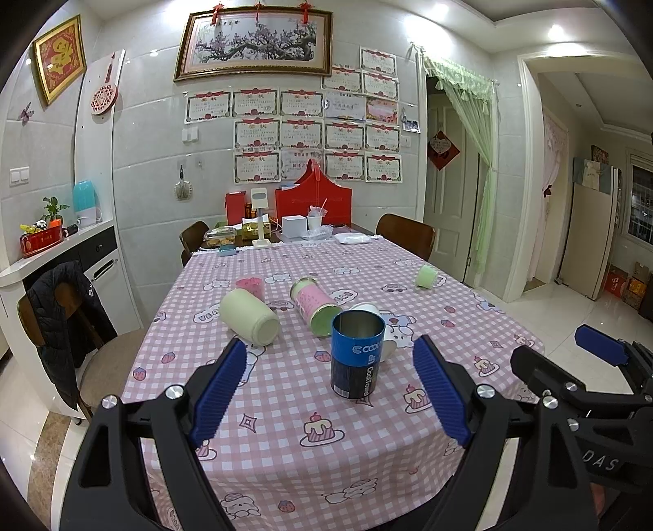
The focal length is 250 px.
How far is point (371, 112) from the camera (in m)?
1.40
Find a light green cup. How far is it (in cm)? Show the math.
Location: (248, 316)
Opposite edges: (235, 333), (263, 302)
Size in the image = √((263 - 235)² + (333 - 302)²) = 42 px
True size ≈ 7.3 cm
Depth = focal length · true size / size in the image = 250 · 7.3 / 42 = 43.5 cm
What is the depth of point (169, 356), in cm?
36.7
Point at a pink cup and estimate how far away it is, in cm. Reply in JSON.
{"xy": [255, 284], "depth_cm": 50.6}
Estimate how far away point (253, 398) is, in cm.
31.1
